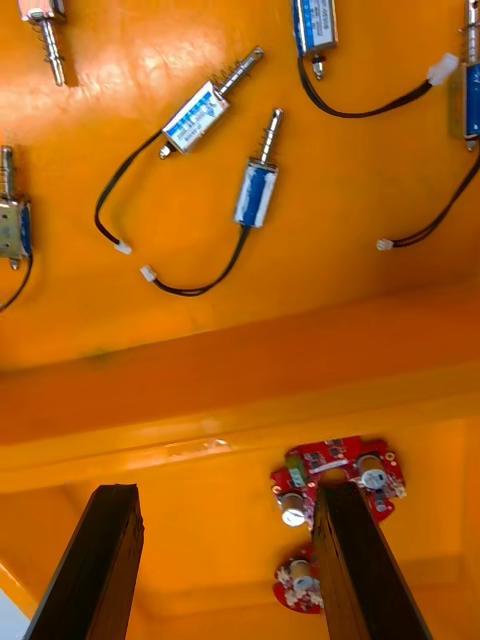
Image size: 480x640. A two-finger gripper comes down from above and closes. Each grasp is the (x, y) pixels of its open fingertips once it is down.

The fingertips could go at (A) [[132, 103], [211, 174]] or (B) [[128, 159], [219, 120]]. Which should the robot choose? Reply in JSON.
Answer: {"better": "A", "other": "too_narrow"}

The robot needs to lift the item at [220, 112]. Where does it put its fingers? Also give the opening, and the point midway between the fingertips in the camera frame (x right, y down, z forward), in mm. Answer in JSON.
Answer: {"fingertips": [[125, 117], [202, 177]], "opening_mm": 43, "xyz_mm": [-31, -76, 184]}

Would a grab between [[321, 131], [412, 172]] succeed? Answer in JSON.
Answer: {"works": false, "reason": "misses"}

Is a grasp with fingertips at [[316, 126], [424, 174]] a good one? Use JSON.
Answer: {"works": false, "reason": "misses"}

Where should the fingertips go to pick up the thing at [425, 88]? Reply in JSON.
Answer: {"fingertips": [[369, 74], [427, 113]]}

